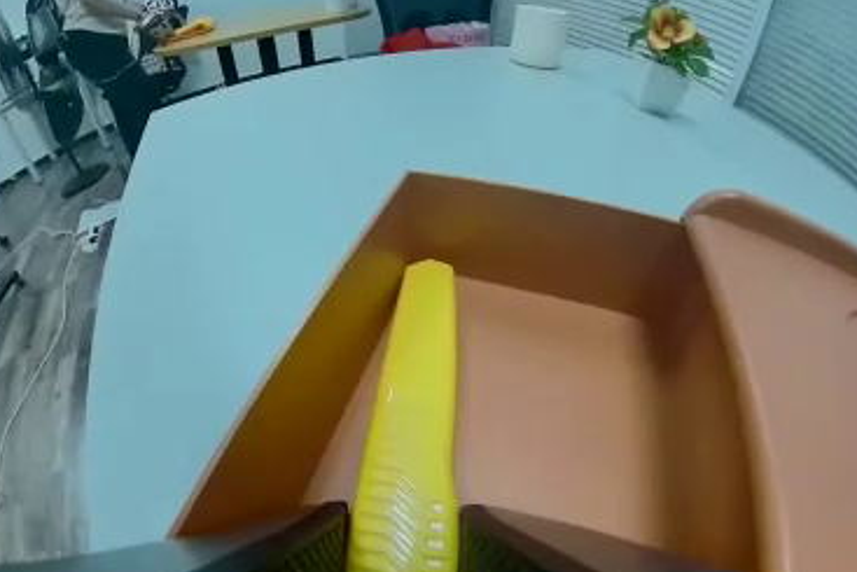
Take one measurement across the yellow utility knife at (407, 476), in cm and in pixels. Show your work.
Real size ≈ 2.9 cm
Edges: (361, 475), (454, 479)
Size in the image = √((454 − 361)² + (479 − 475)²) = 93 px
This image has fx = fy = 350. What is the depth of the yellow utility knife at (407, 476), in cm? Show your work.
Distance from the camera = focal length × real size ÷ size in the image = 350 × 2.9 ÷ 93 = 10.9 cm
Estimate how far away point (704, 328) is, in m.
0.101
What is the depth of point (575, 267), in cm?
15.0
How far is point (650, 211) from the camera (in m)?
0.223
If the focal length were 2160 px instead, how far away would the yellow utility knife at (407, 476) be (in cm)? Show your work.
Distance from the camera = focal length × real size ÷ size in the image = 2160 × 2.9 ÷ 93 = 67.4 cm
